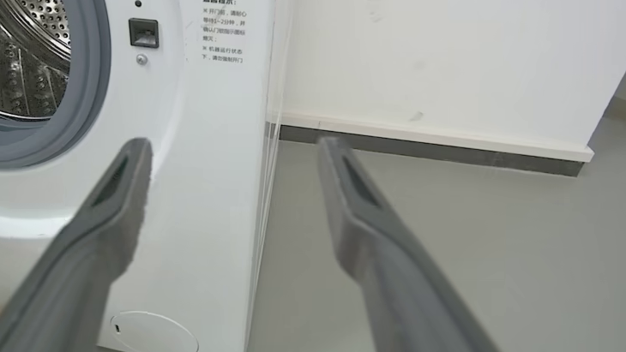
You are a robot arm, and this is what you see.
what is distance of the spot at (469, 277) to the camera
Answer: about 80.2 cm
The spot at (384, 139) from the spot at (107, 213), distance?
Answer: about 97.7 cm
please estimate depth for the spot at (425, 211)
Answer: about 92.0 cm
Which of these two is further from the camera: the spot at (517, 286), the spot at (107, 213)?
Answer: the spot at (517, 286)
How far is the spot at (384, 139) from where the picture was taken?
Answer: about 102.9 cm
What's the depth to the spot at (140, 2)?
Answer: about 27.8 cm
If you measured straight from the spot at (612, 270) to the spot at (425, 211) with a ruler, what would you get?
Answer: about 32.1 cm
